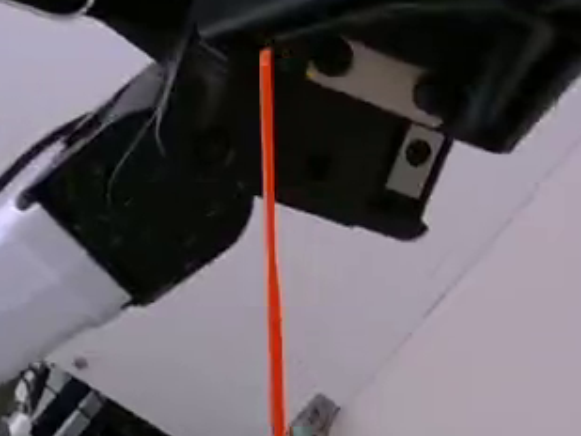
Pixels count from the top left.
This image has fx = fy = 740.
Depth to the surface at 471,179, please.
About 84.6 centimetres from the camera.
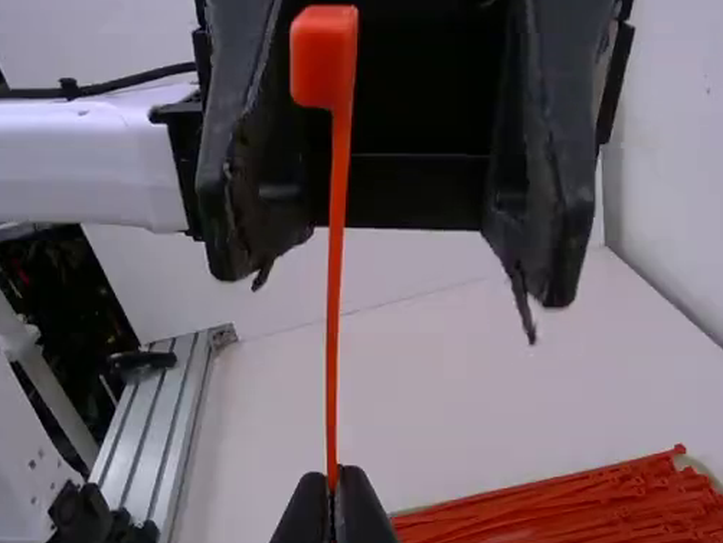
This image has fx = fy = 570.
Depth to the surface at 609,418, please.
About 62.7 centimetres from the camera.
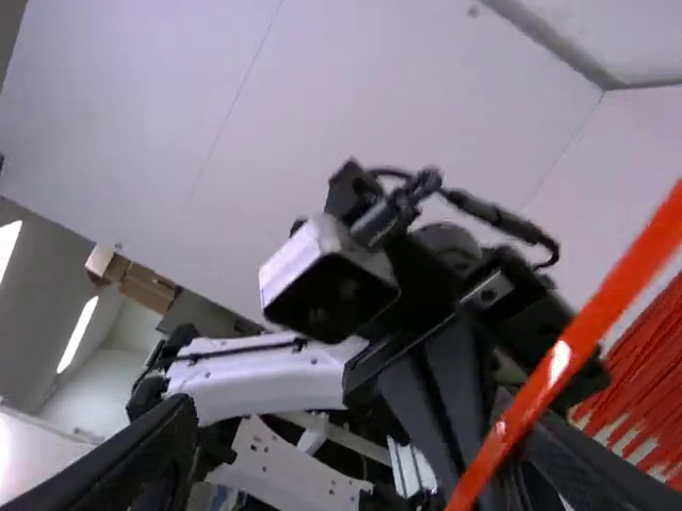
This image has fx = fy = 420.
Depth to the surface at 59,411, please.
About 389.8 centimetres from the camera.
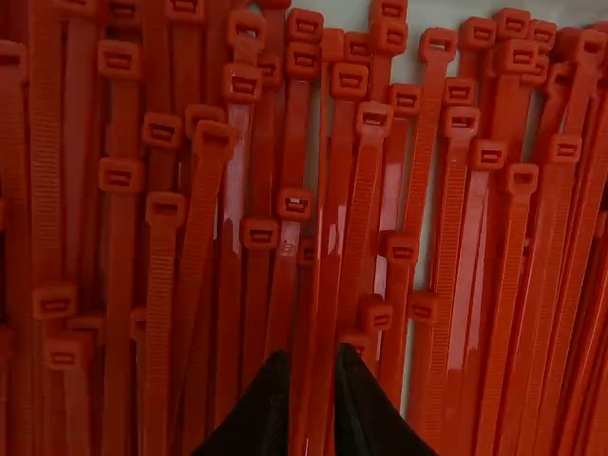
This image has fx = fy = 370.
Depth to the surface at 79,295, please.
About 9.5 centimetres from the camera.
